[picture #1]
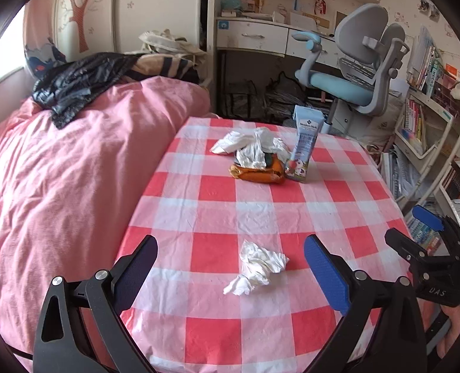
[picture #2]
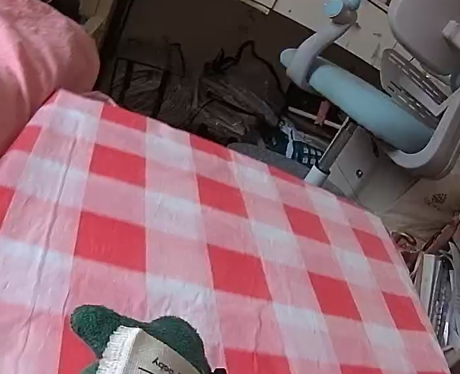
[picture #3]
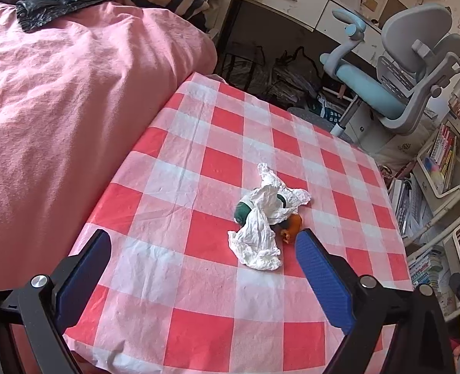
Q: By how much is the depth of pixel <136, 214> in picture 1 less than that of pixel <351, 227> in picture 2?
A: 303 mm.
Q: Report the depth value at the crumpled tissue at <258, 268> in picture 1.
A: 185 mm.
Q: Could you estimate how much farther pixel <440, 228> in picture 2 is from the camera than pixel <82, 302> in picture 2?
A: 828 mm.
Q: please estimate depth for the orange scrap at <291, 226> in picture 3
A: 278 mm.
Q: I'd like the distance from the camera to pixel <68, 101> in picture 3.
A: 215 mm.
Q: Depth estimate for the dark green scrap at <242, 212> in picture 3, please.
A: 257 mm.
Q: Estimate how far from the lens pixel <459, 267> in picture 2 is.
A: 981 mm.
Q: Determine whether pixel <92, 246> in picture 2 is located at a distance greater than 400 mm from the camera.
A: Nope.
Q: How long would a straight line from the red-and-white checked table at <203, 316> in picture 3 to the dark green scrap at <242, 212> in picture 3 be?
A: 117 mm.
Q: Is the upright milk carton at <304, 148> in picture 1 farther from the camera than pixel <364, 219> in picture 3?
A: Nope.
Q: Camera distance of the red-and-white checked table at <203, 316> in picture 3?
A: 188 mm.
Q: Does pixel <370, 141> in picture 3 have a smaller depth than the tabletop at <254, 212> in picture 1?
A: Nope.
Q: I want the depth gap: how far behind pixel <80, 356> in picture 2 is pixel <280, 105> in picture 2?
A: 1485 mm.
